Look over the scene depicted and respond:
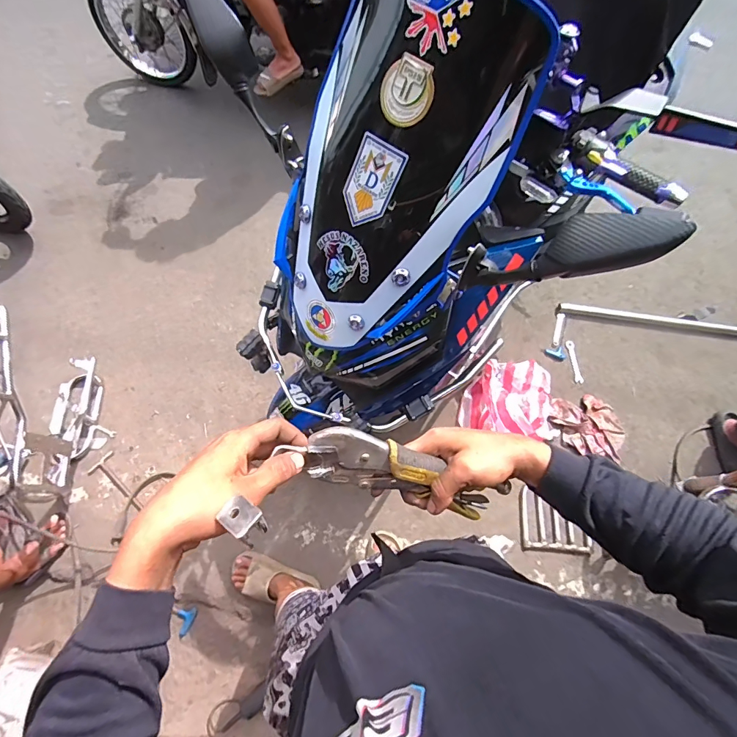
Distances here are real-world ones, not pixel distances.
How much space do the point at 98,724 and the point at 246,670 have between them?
4.334 ft

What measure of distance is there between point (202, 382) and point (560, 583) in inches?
59.02

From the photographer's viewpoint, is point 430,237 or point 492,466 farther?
point 430,237

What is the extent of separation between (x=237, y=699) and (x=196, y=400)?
39.59 inches

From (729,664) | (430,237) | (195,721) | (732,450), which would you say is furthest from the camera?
(732,450)

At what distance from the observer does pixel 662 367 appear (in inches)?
67.76

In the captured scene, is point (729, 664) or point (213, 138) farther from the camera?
point (213, 138)

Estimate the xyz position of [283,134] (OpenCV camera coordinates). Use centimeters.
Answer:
(-13.9, -38.1, 65.4)

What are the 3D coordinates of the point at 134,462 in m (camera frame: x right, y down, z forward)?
(-0.859, 0.343, 1.497)

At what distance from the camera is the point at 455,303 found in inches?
30.81

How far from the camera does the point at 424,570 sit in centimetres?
42.6

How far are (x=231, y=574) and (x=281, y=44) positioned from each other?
2146 mm

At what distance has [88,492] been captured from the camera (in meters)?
1.442

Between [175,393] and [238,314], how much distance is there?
0.401 m

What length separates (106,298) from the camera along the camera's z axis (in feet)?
5.674

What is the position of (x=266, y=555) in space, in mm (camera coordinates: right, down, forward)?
(-351, 641, 1411)

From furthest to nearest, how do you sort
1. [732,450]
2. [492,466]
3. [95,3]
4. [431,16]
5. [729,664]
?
[95,3], [732,450], [431,16], [492,466], [729,664]

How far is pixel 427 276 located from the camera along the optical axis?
25.24 inches

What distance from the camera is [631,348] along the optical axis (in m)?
1.734

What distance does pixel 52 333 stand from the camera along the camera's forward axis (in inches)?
64.94

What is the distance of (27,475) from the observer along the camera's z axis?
143.0 cm

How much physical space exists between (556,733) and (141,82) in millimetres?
2918

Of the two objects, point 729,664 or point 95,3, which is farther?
point 95,3
